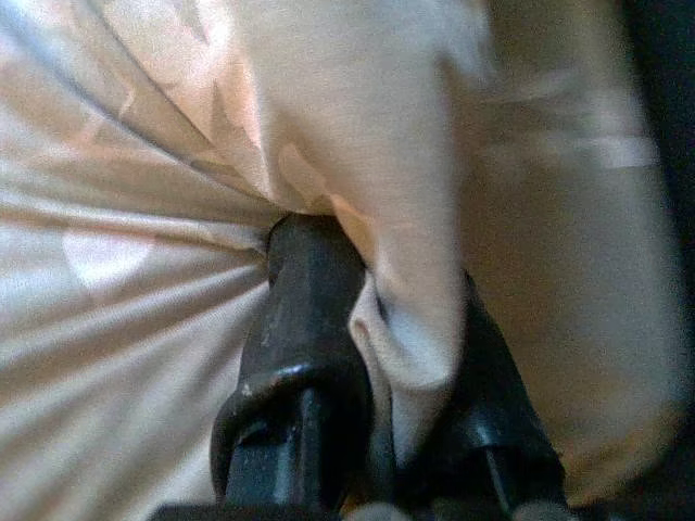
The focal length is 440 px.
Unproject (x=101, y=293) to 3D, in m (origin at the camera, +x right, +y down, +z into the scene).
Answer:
(-0.046, 0.007, 0.083)

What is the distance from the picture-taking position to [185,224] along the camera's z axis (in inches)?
3.41

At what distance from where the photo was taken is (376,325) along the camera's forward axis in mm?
58

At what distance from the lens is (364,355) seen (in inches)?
2.25

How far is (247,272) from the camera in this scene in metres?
0.09

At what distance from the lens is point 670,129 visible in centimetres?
21.9

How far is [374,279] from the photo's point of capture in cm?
6.2

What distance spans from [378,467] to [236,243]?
0.05 m

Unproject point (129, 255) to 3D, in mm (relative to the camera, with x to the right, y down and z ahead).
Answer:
(-42, 0, 85)

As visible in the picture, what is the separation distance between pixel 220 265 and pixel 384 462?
0.05 m

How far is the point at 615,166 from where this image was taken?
0.21 m

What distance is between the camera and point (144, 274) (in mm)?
85

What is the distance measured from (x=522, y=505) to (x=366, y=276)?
0.04 m

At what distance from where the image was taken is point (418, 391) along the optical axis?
0.180ft

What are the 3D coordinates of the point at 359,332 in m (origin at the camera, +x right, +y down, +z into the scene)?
(0.002, 0.010, 0.058)
